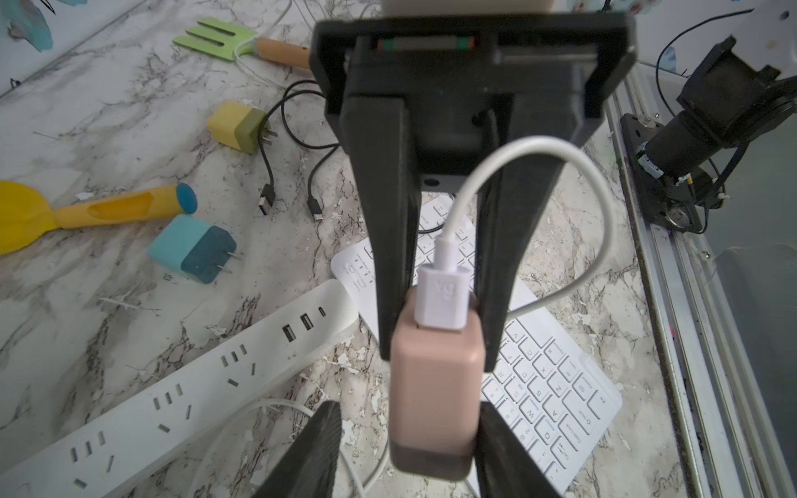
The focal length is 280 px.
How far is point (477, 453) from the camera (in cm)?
8.5
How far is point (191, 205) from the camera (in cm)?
24.5
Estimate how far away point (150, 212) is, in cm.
23.4
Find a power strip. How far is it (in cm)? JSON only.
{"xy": [193, 388], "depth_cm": 18.2}
